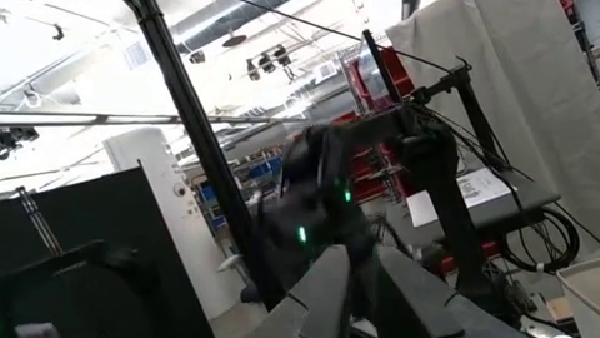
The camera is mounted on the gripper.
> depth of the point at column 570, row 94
Depth: 2.11 meters.
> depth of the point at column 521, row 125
Depth: 2.08 meters.
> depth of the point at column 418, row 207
Depth: 1.37 meters.
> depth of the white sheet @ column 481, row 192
Depth: 1.18 meters.
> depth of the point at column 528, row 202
Depth: 0.99 meters.
